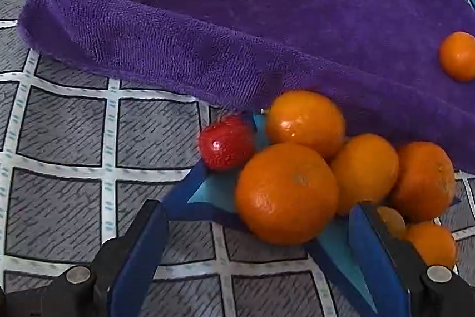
> To place the purple towel at (322, 11) at the small red fruit at (226, 145), which direction across the image would it travel, left or right?
Left
> i want the small red fruit at (226, 145) where the round orange fruit at (285, 193) is. how far left/right, up/down and forward/back in camera terms?
22 millimetres to the right, 16 millimetres down and 13 millimetres back
> Is the round orange fruit at (285, 193) less than 17 millimetres in width? True or false?
False
> Does moving the purple towel at (322, 11) to where the round orange fruit at (285, 193) is mean moving it farther from the camera or closer to the camera?
Closer
